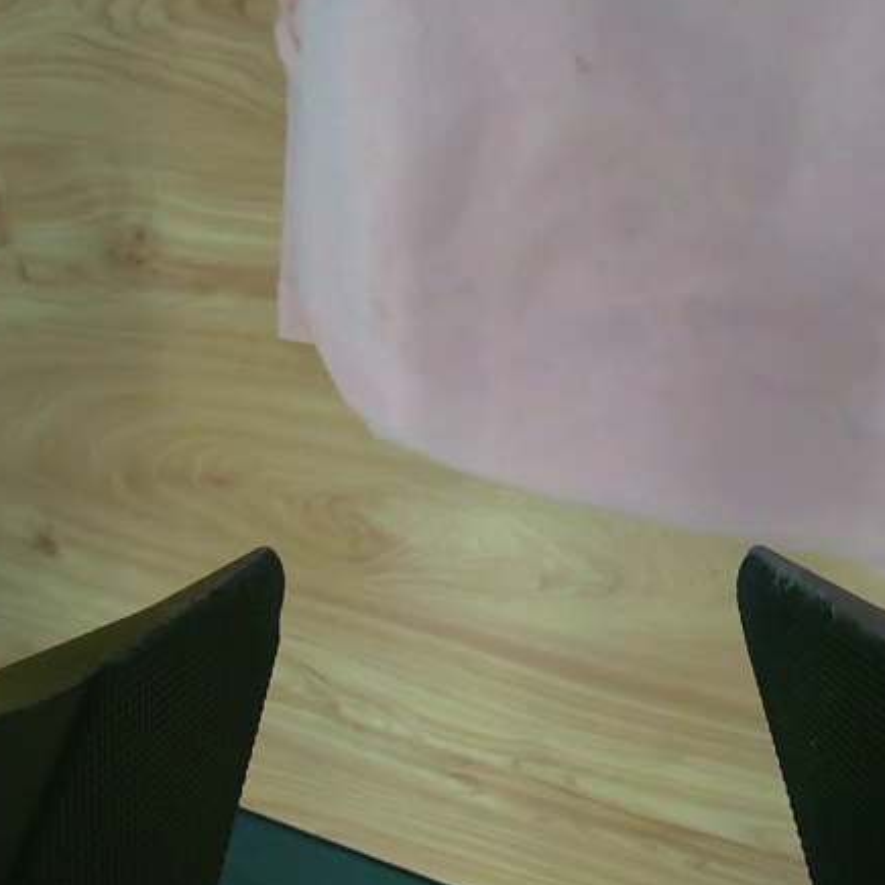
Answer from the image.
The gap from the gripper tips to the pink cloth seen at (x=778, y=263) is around 0.151 metres.
